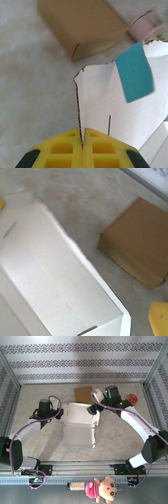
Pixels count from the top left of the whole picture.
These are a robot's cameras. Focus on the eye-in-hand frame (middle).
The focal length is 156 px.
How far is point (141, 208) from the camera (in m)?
0.356
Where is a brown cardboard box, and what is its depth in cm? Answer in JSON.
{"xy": [150, 247], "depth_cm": 30.9}
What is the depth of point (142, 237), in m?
0.320
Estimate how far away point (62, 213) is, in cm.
41.9
